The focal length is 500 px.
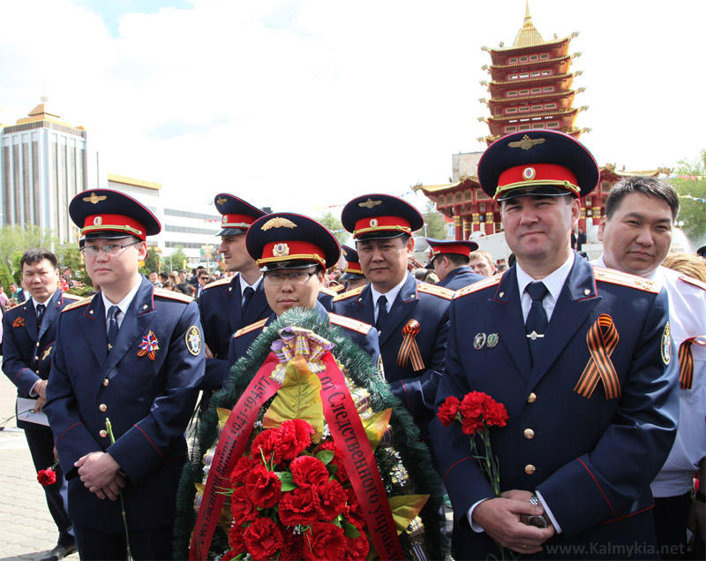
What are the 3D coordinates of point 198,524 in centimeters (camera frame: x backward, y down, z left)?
(-182, 89, 57)

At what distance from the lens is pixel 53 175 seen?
76.3 meters

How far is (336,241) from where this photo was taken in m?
2.83

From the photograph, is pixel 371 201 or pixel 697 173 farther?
pixel 697 173

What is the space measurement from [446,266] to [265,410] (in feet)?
13.4

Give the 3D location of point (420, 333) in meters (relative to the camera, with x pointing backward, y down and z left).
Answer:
(-3.12, 0.33, -0.42)

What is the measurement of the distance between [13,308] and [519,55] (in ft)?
112

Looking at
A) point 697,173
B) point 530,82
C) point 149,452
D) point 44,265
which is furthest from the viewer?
point 697,173

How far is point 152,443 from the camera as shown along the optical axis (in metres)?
2.41

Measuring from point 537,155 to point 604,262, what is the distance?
2.91 feet

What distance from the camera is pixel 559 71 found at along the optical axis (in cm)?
3164

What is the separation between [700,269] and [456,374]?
172 centimetres

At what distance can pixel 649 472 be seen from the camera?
5.62ft

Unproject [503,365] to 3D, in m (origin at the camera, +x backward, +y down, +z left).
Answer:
(-1.92, 0.33, -0.58)

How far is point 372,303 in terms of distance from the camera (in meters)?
3.39

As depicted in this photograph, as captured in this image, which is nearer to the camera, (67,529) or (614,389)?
(614,389)

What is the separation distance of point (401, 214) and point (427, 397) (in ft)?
4.16

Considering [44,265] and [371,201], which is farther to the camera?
[44,265]

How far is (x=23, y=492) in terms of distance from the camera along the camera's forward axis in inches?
184

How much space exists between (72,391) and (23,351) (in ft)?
6.94

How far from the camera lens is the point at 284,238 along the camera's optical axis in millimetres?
2709

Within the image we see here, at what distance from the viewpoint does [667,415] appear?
1701 millimetres

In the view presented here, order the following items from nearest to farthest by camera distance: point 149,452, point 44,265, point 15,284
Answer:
point 149,452 → point 44,265 → point 15,284
